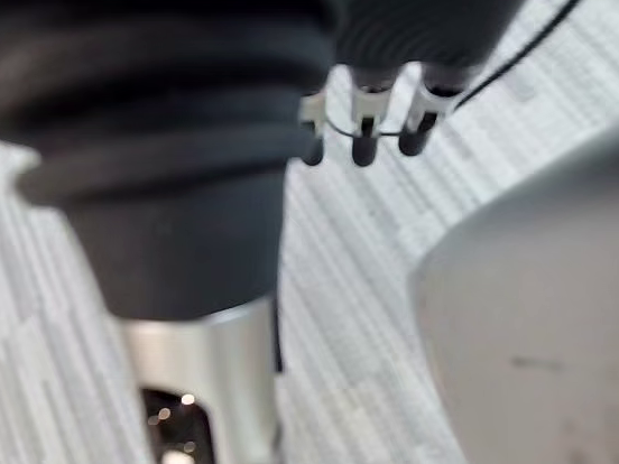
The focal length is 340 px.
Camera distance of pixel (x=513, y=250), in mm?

It's about 155 mm away.

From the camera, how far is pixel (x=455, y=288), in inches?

The camera is 7.4 in from pixel (x=455, y=288).

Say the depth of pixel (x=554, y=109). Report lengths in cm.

Approximately 52.5 cm.

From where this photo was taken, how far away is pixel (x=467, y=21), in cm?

I'd say 6.9 cm.

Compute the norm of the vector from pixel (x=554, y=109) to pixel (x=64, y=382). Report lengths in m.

That's roughly 1.118 m.

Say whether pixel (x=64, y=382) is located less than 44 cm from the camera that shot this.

No

